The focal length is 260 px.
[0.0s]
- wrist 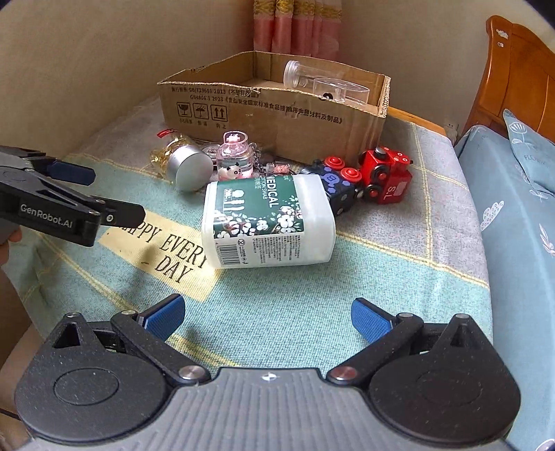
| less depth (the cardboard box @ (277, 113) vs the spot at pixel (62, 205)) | The spot at pixel (62, 205) |
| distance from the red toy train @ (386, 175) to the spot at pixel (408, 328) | 16.3 cm |
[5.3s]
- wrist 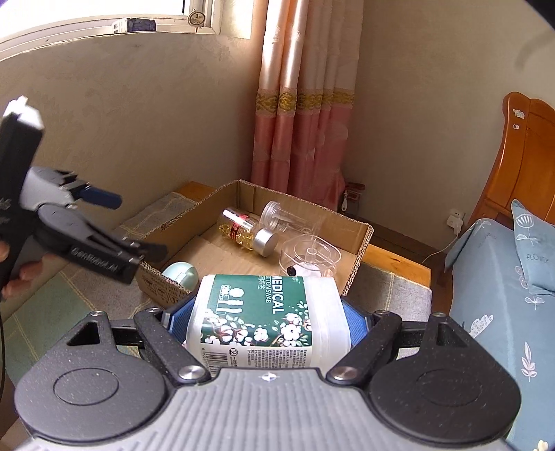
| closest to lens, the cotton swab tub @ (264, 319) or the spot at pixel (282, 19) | The cotton swab tub @ (264, 319) |
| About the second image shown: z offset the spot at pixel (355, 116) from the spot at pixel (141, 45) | 81.5 cm |
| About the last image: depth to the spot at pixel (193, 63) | 44.3 cm |
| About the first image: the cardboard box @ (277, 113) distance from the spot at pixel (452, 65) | 129.8 cm |
